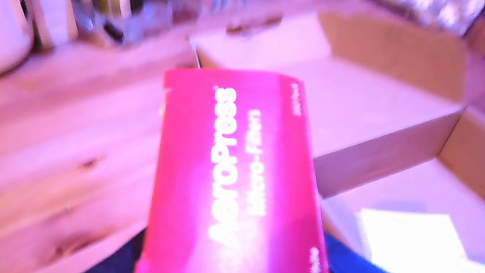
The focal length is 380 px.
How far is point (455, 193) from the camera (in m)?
0.371
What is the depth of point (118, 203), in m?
0.353
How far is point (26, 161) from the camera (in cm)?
38.2
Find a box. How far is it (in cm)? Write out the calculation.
Pixel: (233, 260)
Edge pixels: (152, 200), (318, 200)
Apparent size = 318 − 152 = 166 px
Actual size ≈ 3.4 cm
Distance from the camera = focal length × actual size / apparent size = 380 × 3.4 / 166 = 7.8 cm
